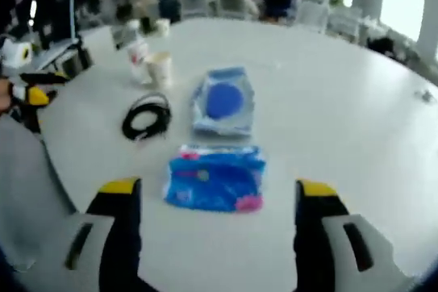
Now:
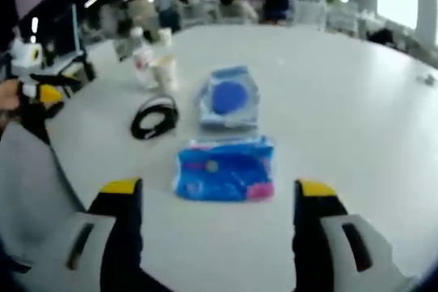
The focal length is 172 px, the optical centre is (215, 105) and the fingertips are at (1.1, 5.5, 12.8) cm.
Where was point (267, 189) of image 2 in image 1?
[256, 202]
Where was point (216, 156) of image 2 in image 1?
[207, 166]
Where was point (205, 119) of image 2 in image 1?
[198, 124]
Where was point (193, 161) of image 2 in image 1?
[184, 169]
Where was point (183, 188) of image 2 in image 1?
[173, 195]
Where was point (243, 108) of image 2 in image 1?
[238, 113]
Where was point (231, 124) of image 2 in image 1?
[224, 131]
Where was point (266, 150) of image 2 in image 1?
[257, 164]
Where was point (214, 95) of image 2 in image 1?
[209, 97]
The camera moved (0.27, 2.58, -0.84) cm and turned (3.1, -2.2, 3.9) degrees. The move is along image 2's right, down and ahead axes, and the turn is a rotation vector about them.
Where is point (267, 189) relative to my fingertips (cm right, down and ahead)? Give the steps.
Match in image 1: (256, 202)
Lens distortion: too large to triangulate
Estimated depth ≈ 18.8 cm
Right of the camera ≈ 6.5 cm
Down from the camera ≈ 10.5 cm
From the fingertips = (right, down, depth) - fingertips = (6.5, 10.5, 18.8) - (1.1, 5.5, 12.8) = (5.4, 5.0, 6.0) cm
If I closed now, would that point be between the fingertips? no
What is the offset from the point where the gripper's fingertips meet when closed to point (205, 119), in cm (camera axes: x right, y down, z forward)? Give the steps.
Match in image 1: (198, 124)
Lens distortion: small
With the camera's turn undone = (198, 124) rotated by (-3.1, 2.2, -3.9) degrees = (206, 134)
Parallax in y = 134 - 119 = 15 px
Pixels from centre = 134 - 105 = 29 px
Depth = (focal length · move down - pixels from centre · move ahead) / parallax = (172 · 2.58 - 29 · (-0.84)) / 15 = (443.76 - (-24.36)) / 15 = 468.12 / 15 = 31.2 cm
Right of the camera = (x - centre x) · depth / focal length = (205 - 215) · 31.2 / 172 = -1.8 cm
Down from the camera = (y - centre y) · depth / focal length = (119 - 105) · 31.2 / 172 = 2.5 cm
From the fingertips = (right, down, depth) - fingertips = (-1.8, 2.5, 31.2) - (1.1, 5.5, 12.8) = (-2.9, -3.0, 18.4) cm
If I closed now, would that point be between the fingertips? no
